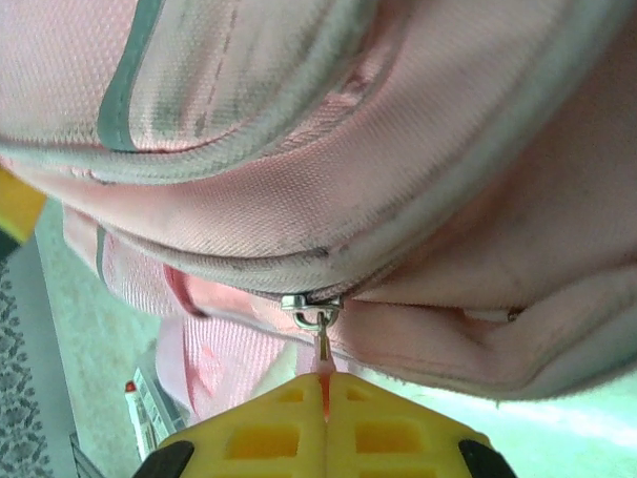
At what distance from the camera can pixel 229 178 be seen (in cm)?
10.2

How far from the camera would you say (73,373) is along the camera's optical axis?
619 millimetres

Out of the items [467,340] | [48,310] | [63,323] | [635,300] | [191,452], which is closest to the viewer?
[191,452]

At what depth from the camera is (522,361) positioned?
0.107 m

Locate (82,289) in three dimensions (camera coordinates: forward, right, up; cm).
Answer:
(49.6, -28.4, -6.1)

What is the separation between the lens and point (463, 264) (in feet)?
0.372

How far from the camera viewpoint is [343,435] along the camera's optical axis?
65mm

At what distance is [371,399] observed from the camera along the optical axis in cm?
7.7

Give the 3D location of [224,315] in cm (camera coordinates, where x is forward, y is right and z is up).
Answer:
(18.2, -4.1, -3.4)

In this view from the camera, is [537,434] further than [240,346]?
No

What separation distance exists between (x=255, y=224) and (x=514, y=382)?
3.09 inches

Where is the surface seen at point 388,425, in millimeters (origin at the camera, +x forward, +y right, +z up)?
(71, 12, -32)

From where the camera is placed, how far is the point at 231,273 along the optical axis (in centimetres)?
10.4

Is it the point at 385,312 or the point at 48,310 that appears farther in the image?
the point at 48,310

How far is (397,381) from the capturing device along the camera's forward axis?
17.1 cm

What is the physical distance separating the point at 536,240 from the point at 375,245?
4.5cm

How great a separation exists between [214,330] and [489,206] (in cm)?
17.6

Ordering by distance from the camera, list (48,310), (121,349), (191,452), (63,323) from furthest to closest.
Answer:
1. (48,310)
2. (63,323)
3. (121,349)
4. (191,452)

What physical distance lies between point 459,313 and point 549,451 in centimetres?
6.0

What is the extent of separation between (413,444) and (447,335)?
0.052 m

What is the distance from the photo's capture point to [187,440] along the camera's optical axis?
2.54 inches

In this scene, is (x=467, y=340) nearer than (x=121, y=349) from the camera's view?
Yes

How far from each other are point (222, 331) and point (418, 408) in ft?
0.577
